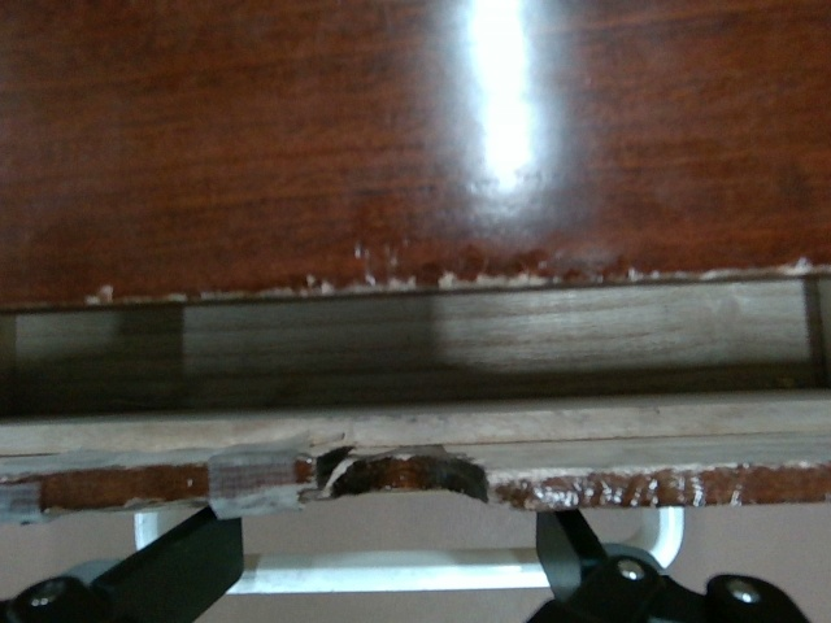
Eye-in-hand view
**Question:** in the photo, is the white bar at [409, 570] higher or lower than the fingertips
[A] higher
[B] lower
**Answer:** B

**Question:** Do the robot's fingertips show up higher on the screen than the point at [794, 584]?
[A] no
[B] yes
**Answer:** B

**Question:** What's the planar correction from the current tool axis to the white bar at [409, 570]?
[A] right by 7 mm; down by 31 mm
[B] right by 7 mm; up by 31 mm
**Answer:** A

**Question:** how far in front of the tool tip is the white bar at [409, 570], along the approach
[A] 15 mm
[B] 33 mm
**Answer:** A

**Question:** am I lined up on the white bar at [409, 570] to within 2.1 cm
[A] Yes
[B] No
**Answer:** B

